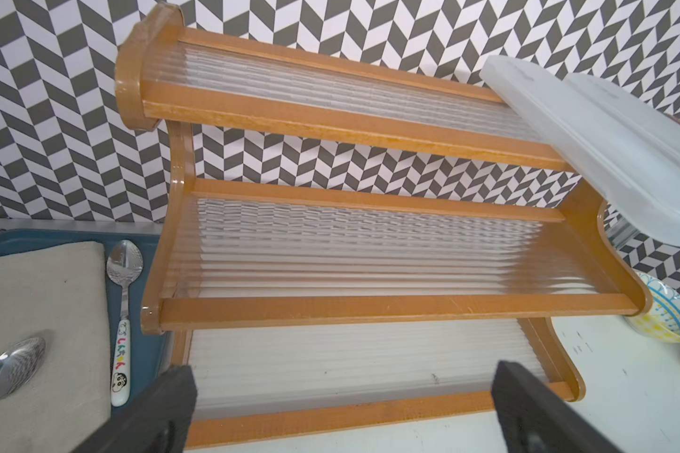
How far away along the pointing direction is the cloth seen at (15,330) from the gripper fingertips? Tell me briefly. -> The cloth seen at (15,330): 16.4 centimeters.
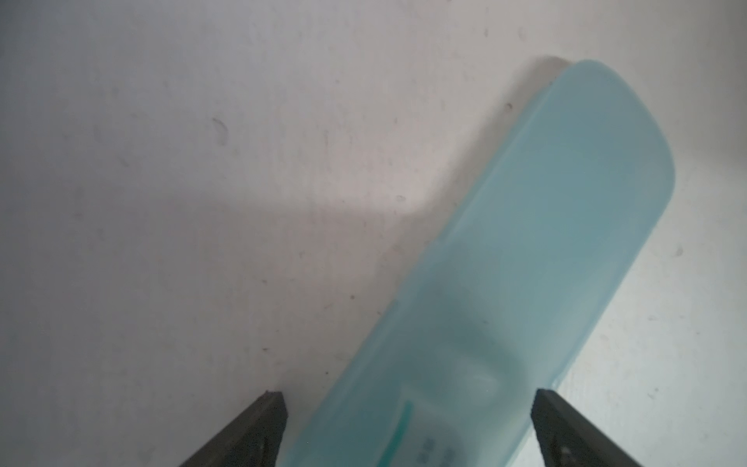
How far away along the pointing direction is the teal case seen at (525,243) from the gripper fingertips? Tell me briefly. -> The teal case seen at (525,243): 4.6 centimeters.
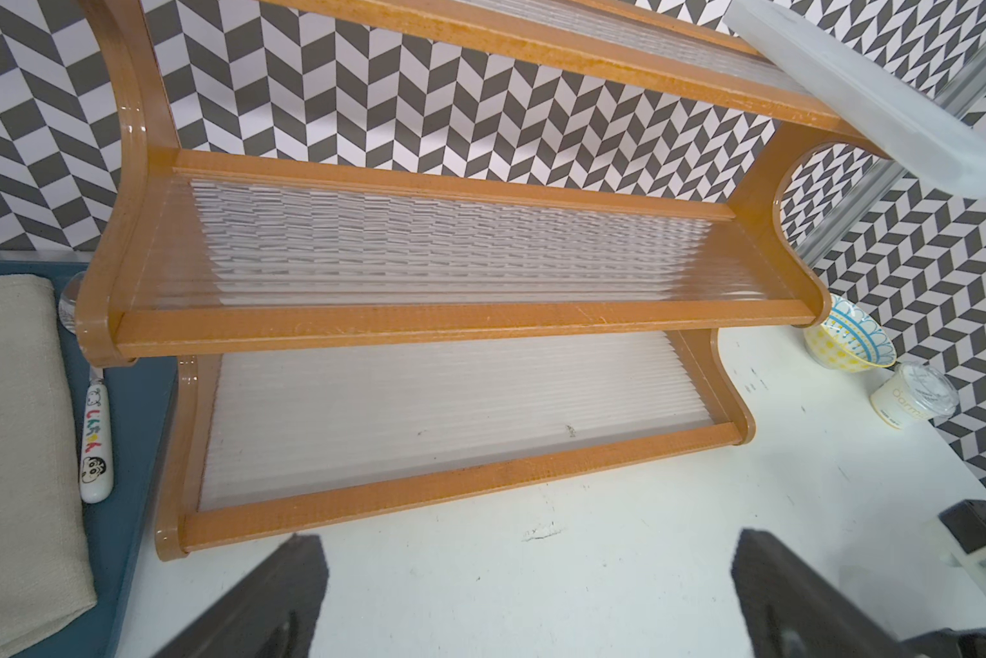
How far away along the pointing direction is the dark blue tray seen at (133,487) from the gripper fingertips? Tell me briefly. -> The dark blue tray seen at (133,487): 14.0 centimeters.
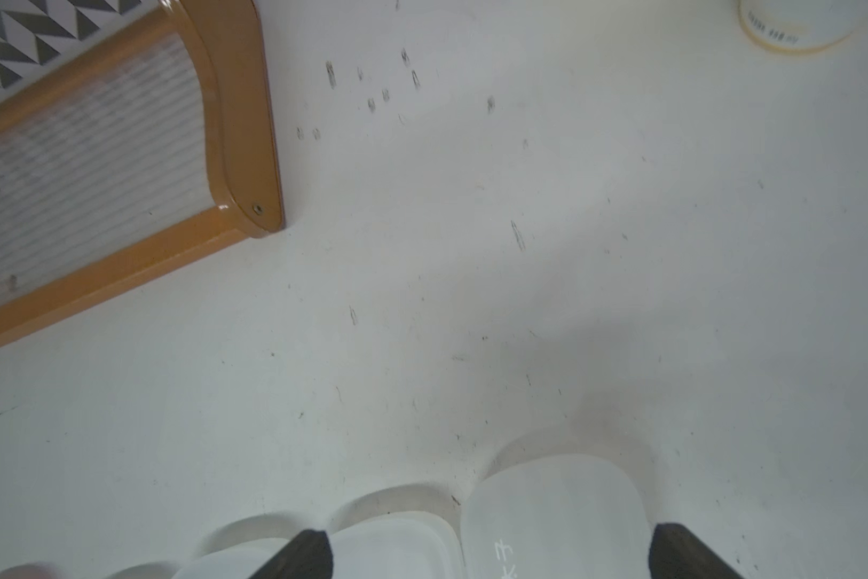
How far away along the pointing direction is the outermost white case seen at (554,527) from the gripper fingertips? Tell me briefly. -> The outermost white case seen at (554,527): 4.2 centimeters.
